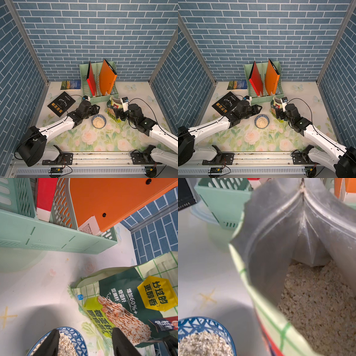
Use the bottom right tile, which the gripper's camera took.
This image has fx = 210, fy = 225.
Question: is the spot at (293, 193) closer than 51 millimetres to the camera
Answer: Nope

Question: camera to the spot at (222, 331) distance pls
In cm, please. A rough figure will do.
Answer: Approx. 27 centimetres

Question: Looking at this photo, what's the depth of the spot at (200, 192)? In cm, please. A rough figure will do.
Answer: Approx. 35 centimetres

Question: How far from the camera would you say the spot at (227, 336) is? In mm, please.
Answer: Approx. 257 millimetres

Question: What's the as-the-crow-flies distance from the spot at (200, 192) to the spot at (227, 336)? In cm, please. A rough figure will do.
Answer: Approx. 21 centimetres

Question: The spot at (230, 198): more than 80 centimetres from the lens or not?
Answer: Nope

